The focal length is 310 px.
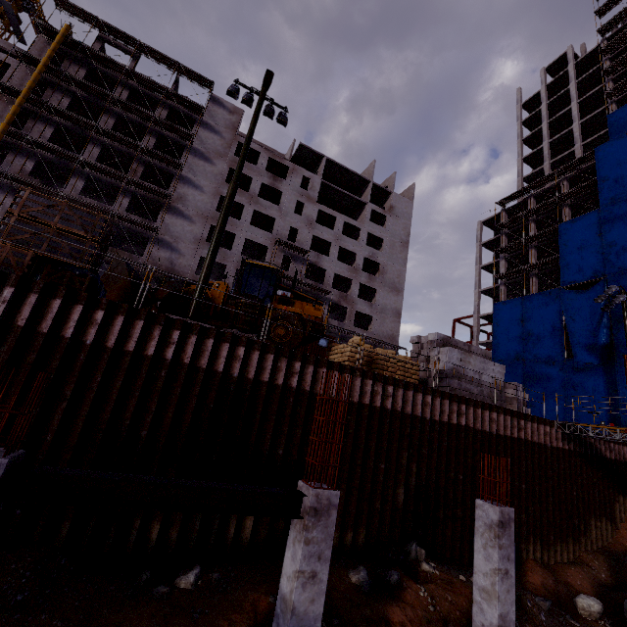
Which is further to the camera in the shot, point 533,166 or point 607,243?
point 533,166

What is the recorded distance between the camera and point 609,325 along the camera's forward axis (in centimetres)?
2931

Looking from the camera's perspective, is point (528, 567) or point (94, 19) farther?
point (94, 19)

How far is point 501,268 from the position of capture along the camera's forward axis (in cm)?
4391

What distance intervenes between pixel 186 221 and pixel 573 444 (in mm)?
36642

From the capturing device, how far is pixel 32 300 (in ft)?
26.2

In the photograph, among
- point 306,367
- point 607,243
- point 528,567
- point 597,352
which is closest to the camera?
point 306,367

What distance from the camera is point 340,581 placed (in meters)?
8.52

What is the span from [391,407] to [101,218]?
11939 mm

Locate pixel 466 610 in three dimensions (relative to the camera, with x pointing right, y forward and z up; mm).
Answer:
(4134, 8453, -8017)

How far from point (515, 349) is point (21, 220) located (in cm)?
4309

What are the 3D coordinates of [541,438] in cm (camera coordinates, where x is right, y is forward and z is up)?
(1127, 1552, -618)

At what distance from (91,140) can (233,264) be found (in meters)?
18.2

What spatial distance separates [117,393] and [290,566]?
20.0 feet

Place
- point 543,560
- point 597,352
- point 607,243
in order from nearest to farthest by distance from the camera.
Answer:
point 543,560 → point 597,352 → point 607,243

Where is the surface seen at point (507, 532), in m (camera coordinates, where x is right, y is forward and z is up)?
(4.62, 7.45, -5.20)

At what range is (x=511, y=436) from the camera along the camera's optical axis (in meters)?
14.8

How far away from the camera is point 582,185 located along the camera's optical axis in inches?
1401

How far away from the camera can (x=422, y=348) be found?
1667 cm

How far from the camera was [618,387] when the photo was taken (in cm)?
2759

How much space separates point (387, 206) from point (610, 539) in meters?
43.3

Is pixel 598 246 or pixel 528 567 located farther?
pixel 598 246

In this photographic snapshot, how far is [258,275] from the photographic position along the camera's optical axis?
15953mm
